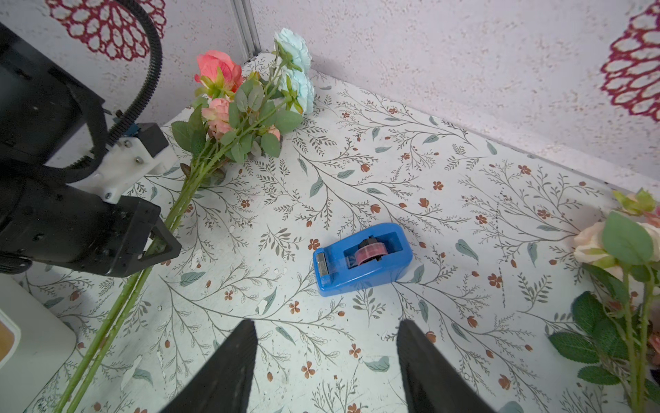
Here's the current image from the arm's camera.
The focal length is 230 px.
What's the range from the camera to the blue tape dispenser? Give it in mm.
270 mm
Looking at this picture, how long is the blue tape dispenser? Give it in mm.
114 mm
